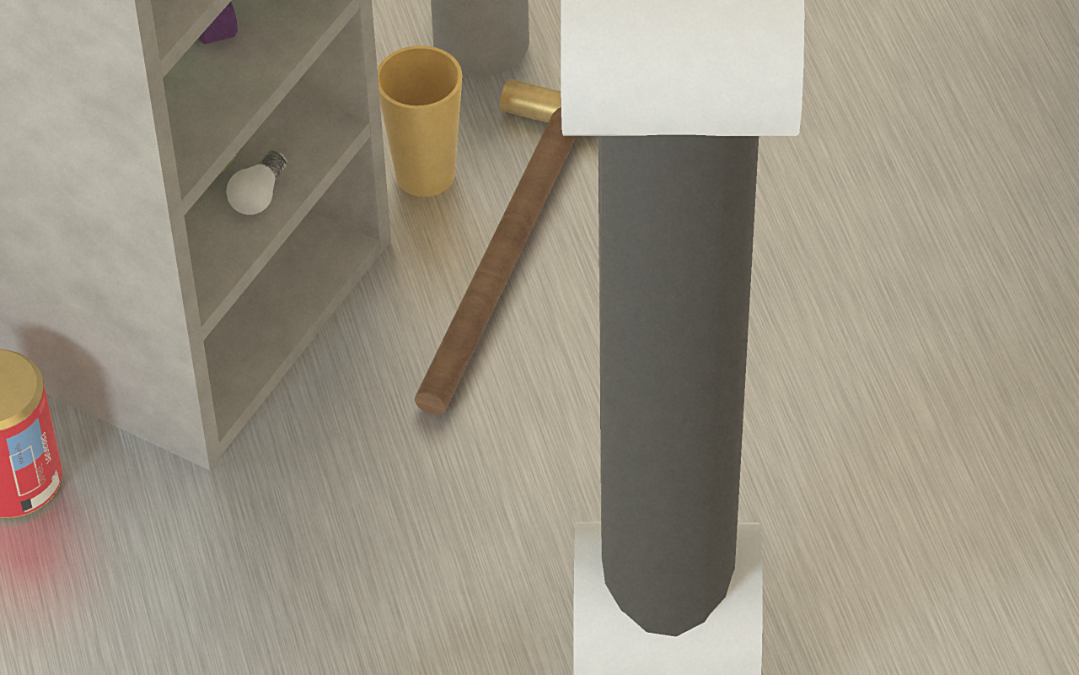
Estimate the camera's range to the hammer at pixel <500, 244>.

2.48 m.

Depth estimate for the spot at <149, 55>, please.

2.05 m.

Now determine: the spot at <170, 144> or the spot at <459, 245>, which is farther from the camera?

The spot at <459, 245>.

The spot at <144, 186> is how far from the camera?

2.16 m.

